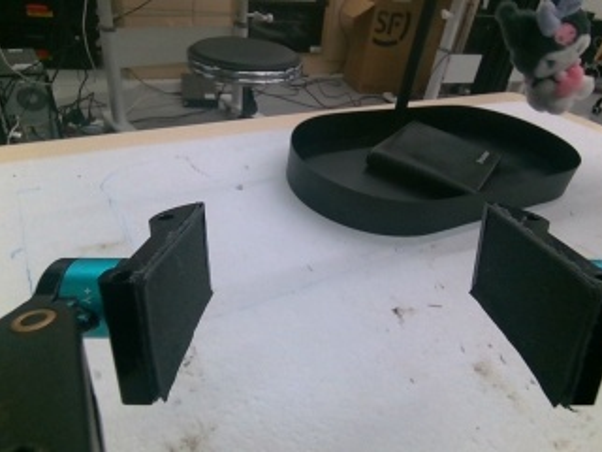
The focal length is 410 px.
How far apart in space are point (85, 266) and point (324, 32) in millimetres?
2916

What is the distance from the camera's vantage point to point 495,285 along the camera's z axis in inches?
3.85

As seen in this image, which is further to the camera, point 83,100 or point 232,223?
point 83,100

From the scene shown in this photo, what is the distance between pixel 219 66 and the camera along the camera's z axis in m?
1.036

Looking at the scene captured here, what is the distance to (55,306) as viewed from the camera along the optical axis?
0.070m

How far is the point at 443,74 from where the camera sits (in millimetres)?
2156

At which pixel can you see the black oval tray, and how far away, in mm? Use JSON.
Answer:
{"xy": [435, 202], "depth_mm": 279}

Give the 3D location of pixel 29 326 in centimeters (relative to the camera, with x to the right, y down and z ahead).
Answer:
(-4.3, 1.6, 6.5)

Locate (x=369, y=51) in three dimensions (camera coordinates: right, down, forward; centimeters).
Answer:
(41.7, -105.6, 246.6)

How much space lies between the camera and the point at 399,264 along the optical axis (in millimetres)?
266

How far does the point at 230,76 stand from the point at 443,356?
0.975 metres

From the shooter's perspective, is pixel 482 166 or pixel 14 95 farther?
pixel 14 95

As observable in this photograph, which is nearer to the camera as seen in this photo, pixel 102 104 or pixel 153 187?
pixel 153 187

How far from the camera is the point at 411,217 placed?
0.282 m

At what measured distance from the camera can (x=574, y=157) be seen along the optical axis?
38.5 cm

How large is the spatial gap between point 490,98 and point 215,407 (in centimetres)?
63.2

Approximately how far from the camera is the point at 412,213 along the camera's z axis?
28.0 cm

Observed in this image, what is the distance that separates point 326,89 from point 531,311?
2653mm
